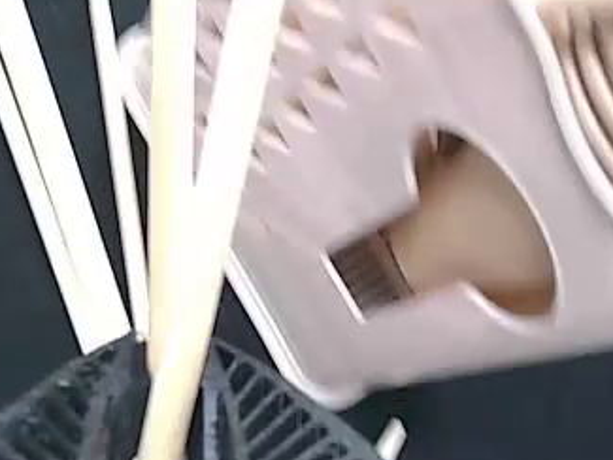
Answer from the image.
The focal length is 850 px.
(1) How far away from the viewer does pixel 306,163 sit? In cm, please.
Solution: 22.6
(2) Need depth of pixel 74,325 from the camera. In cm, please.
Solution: 25.5
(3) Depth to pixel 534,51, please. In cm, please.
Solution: 15.3
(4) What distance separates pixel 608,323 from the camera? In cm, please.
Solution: 17.9
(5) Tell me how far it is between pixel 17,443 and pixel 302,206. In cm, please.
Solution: 14.9
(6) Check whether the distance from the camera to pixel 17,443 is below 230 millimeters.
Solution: Yep
